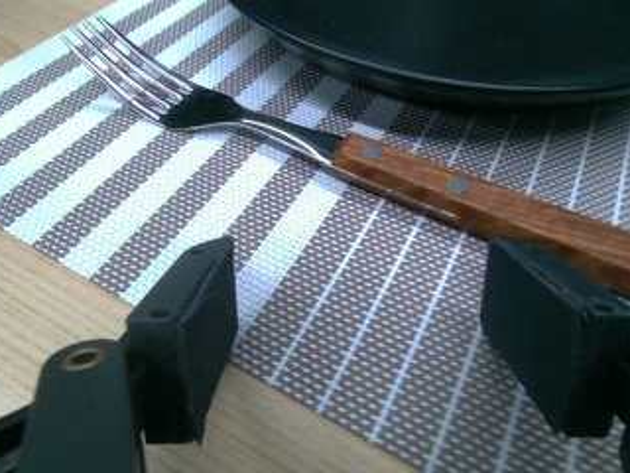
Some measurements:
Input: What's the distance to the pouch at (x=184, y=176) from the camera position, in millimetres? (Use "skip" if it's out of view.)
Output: skip
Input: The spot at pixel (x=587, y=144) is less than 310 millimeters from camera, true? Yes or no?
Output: yes
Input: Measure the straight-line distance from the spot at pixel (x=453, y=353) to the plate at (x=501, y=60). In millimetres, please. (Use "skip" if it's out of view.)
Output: roughly 121 millimeters
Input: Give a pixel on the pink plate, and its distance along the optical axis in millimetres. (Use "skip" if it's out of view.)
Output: skip
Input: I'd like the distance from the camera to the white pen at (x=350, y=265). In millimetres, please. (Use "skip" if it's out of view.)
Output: skip
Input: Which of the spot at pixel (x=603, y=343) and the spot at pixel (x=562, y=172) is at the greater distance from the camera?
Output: the spot at pixel (x=562, y=172)
